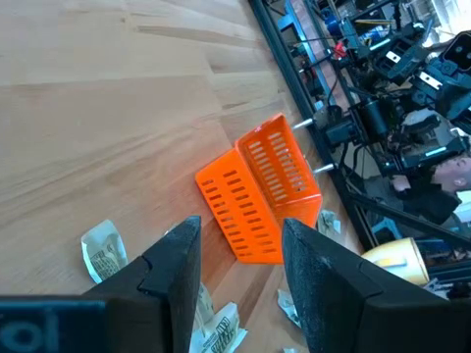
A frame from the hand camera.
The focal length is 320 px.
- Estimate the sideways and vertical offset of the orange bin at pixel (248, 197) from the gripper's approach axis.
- 1.4 centimeters to the right, 4.2 centimeters down
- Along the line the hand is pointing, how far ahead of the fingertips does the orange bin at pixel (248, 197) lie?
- 13.0 centimeters
